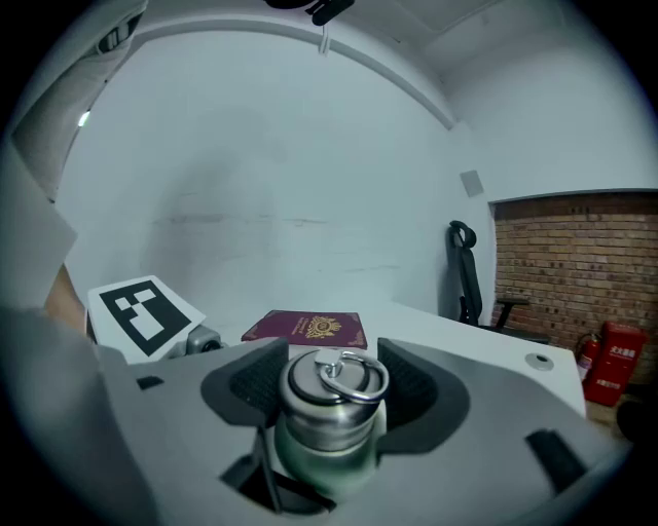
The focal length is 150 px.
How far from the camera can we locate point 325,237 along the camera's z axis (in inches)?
19.23

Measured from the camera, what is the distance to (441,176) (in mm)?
836

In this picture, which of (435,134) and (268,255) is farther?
(435,134)

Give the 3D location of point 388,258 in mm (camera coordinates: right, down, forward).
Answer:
(229, -19, 611)

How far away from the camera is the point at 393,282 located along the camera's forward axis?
0.63 meters

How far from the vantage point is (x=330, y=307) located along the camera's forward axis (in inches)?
19.83

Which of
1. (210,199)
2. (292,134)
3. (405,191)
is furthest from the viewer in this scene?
(405,191)

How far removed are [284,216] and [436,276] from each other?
852 mm

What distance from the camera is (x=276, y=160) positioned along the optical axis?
41.0cm

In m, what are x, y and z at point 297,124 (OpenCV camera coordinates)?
(-0.119, -0.481, 0.428)

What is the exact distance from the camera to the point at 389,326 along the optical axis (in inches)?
15.76

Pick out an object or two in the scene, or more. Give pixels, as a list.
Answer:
- squat brushed-steel lid (326, 405)
- thin wire ring (385, 386)

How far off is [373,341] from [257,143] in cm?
63.9

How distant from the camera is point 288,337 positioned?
0.864ft

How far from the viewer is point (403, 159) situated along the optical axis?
2.153ft

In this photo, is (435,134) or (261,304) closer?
(261,304)

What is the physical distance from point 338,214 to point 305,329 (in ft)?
1.22

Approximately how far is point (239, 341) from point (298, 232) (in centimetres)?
32.8
